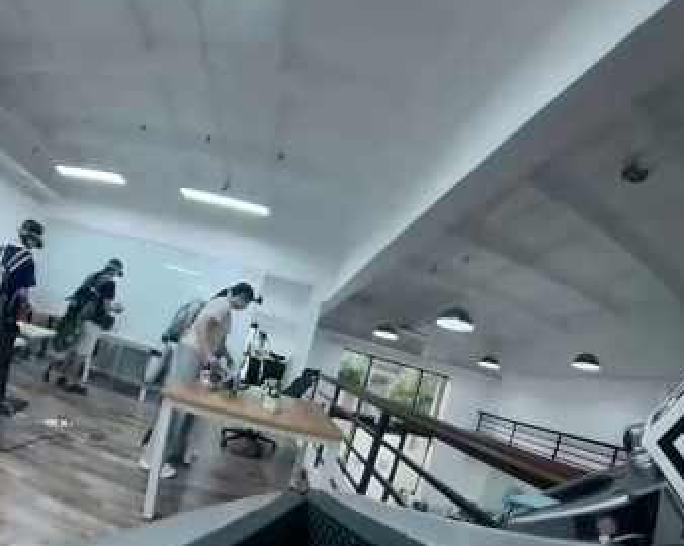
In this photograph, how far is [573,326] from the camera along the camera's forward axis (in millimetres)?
6091

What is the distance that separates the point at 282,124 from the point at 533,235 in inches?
146.15

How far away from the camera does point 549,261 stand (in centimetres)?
461.2

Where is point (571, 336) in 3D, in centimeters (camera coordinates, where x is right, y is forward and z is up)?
(521.6, 606.4, -122.2)

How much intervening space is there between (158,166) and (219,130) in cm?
193.4

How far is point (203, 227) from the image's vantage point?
5006mm

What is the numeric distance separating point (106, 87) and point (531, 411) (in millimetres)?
10048

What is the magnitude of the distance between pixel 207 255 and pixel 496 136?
4638 mm

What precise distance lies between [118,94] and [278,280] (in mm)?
3728

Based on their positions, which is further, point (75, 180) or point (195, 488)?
point (75, 180)

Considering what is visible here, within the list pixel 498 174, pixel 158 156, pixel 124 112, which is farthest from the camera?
pixel 158 156

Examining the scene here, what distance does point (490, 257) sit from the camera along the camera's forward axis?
498.8 centimetres

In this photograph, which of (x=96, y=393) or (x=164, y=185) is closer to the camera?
(x=96, y=393)

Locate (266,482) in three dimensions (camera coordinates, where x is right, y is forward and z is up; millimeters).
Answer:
(-613, 2110, -1740)

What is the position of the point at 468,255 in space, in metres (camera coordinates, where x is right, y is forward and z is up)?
(2.141, 5.134, 0.331)

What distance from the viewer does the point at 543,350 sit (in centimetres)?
665.3

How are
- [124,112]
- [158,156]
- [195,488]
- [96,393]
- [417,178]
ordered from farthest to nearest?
[158,156] → [124,112] → [96,393] → [417,178] → [195,488]

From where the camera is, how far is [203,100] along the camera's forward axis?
11.193ft

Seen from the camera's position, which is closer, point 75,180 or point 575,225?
point 575,225

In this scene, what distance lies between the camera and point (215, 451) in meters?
2.462

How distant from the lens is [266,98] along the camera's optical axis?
10.910ft

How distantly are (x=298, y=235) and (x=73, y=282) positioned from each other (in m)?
4.053

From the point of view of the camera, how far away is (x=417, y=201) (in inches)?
84.18
